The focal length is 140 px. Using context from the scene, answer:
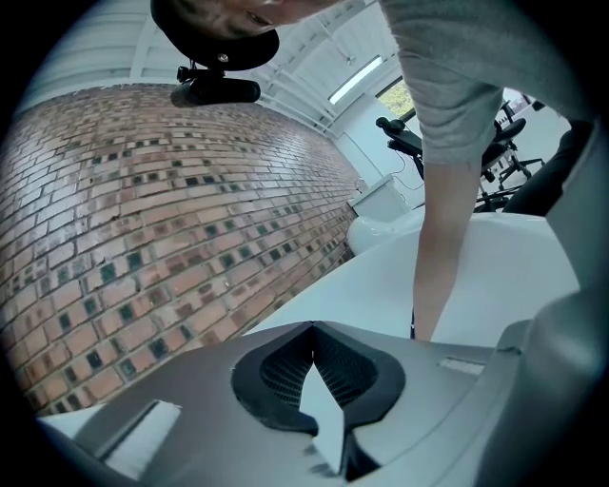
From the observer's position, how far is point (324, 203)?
108.0 centimetres

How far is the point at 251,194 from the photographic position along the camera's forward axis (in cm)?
63.3

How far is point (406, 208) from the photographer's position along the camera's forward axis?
3.867ft

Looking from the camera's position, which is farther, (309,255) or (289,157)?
(289,157)

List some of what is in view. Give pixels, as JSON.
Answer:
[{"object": "brick wall", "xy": [144, 209]}]

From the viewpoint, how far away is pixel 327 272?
2.461ft

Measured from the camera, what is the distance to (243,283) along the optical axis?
0.44 meters

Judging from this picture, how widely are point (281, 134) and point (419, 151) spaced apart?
47.65 inches

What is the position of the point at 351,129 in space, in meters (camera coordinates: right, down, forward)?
(0.970, -2.505, 2.540)

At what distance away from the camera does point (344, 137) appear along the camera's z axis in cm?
266.5

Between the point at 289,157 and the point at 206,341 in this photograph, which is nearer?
the point at 206,341

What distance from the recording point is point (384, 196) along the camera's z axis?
124.1 centimetres

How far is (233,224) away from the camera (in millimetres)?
511

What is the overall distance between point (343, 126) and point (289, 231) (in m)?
3.31

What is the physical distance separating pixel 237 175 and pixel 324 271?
65.0 centimetres

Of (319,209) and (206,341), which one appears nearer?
(206,341)

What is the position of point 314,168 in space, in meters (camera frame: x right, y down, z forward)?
(0.074, -0.736, 1.282)

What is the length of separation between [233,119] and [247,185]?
2.413 ft
